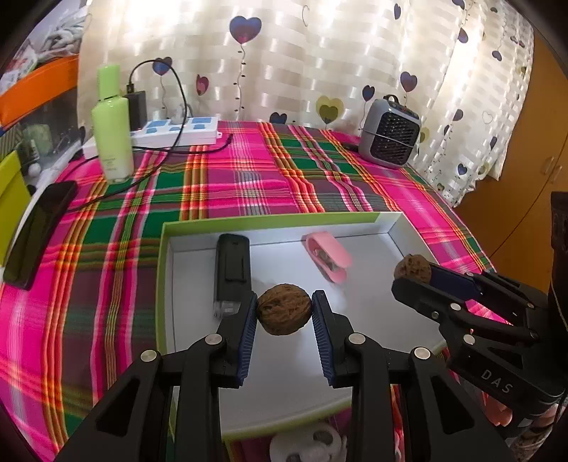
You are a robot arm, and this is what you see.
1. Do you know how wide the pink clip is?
~1.0 inches
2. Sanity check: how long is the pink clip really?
~1.9 inches
